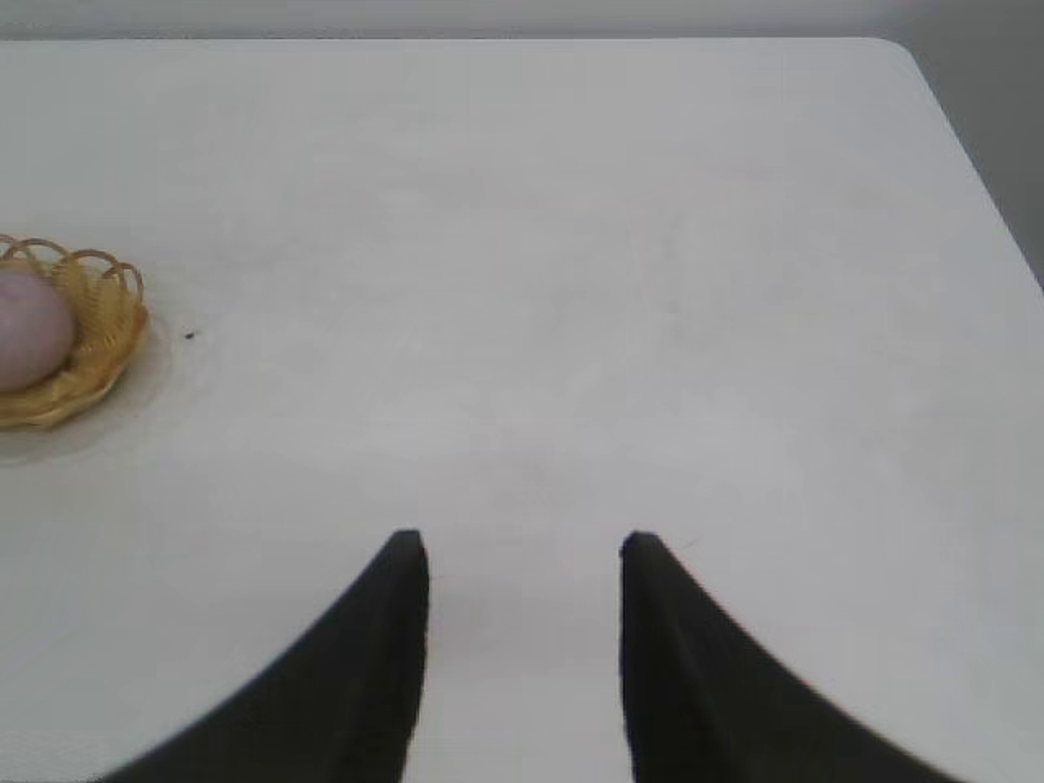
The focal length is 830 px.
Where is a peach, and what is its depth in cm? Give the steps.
Pixel: (28, 323)
Endpoints: (37, 274), (37, 380)
Size in the image = 380 - 274 = 106 px
Actual size ≈ 4.9 cm
Depth = focal length · actual size / size in the image = 830 · 4.9 / 106 = 38.4 cm
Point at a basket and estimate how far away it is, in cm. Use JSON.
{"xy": [103, 327], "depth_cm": 39.1}
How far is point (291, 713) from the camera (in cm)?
7.5
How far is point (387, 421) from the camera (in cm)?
37.7
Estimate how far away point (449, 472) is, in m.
0.360
